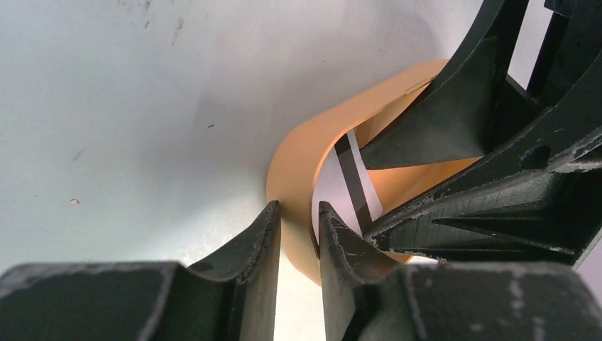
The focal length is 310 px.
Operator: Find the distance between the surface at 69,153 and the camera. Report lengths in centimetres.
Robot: Close to 11.1 cm.
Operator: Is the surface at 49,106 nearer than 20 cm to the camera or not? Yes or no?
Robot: Yes.
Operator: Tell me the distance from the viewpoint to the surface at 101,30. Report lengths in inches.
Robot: About 4.4 in.
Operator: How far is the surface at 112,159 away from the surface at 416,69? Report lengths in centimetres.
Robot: It's about 17.2 cm.
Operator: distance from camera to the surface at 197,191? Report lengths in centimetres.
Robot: Roughly 14.4 cm.
